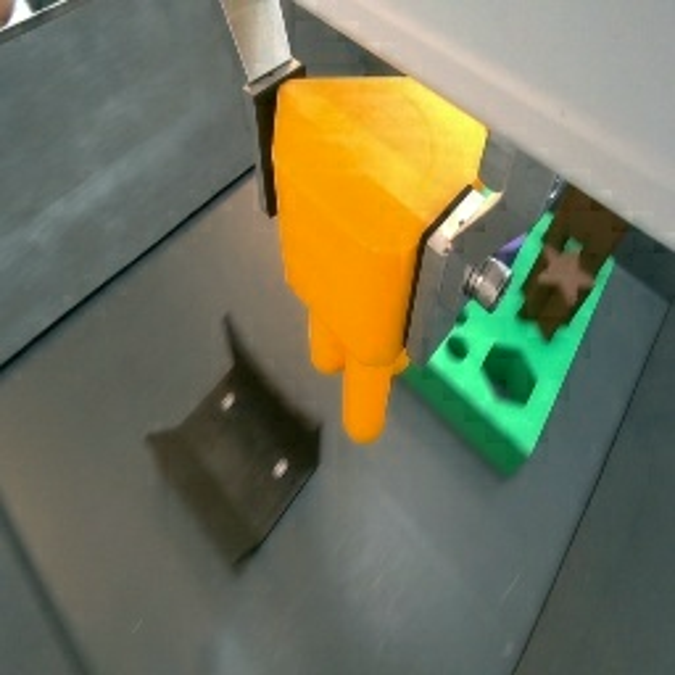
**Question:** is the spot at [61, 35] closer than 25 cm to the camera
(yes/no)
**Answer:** no

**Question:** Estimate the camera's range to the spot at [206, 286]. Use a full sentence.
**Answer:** The photo places the spot at [206, 286] at a depth of 48 cm.

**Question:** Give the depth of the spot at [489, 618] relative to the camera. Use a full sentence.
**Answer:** The camera sees the spot at [489, 618] at a depth of 35 cm.

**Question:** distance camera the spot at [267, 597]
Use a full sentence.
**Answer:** The camera is separated from the spot at [267, 597] by 35 cm.

